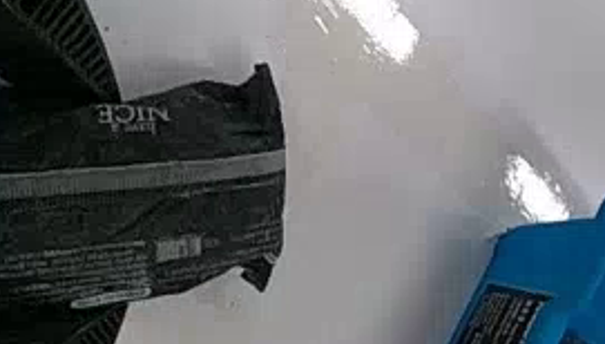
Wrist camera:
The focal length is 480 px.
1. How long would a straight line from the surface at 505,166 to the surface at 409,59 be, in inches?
Estimated: 3.9 inches.
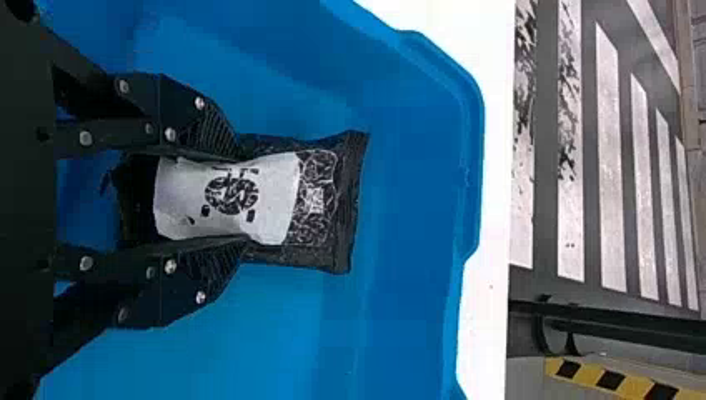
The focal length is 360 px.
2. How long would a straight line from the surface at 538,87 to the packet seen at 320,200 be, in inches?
Estimated: 97.2 inches.
